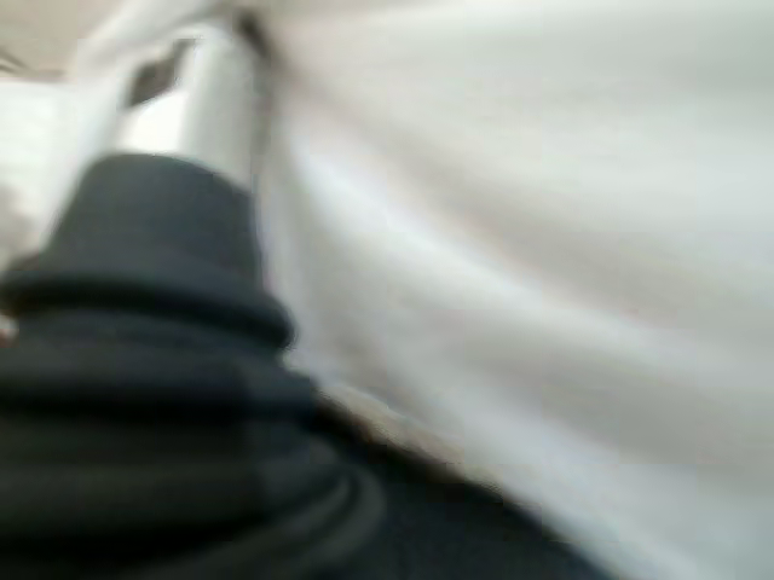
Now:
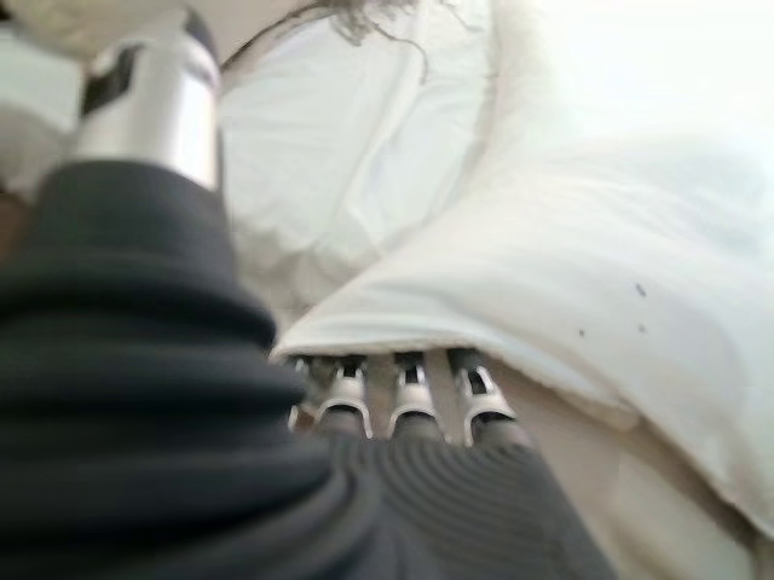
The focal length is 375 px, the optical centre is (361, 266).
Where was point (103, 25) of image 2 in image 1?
out of view
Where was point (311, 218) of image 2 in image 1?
[46, 188]
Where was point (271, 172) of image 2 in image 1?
[45, 142]
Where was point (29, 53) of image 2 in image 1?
out of view
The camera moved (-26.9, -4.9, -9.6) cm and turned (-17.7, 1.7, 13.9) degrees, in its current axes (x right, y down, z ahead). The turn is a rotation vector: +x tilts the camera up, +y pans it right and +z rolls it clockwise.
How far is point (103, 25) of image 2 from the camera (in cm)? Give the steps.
In image 1: out of view, so can't triangulate
Estimated depth ≈ 43.6 cm
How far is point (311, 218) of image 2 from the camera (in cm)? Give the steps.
In image 1: (46, 188)
Lens distortion: too large to triangulate
Estimated depth ≈ 42.0 cm
